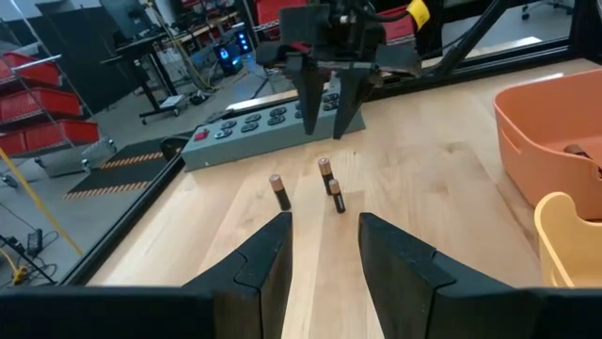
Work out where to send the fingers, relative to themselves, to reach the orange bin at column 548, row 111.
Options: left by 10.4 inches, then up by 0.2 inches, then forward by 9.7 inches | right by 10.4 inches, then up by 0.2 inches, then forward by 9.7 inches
right by 10.4 inches, then up by 0.2 inches, then forward by 9.7 inches
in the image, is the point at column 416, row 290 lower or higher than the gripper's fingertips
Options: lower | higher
lower
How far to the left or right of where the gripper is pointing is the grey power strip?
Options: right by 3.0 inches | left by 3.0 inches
left by 3.0 inches
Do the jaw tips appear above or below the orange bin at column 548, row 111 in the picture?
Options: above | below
below
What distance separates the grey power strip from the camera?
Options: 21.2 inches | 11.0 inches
21.2 inches
